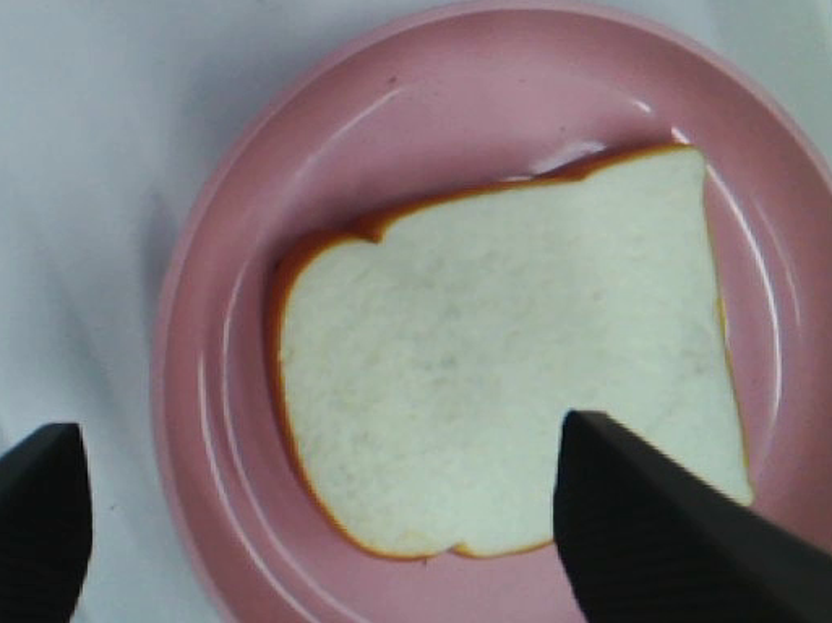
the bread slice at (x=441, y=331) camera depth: 21.6 cm
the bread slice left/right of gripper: right
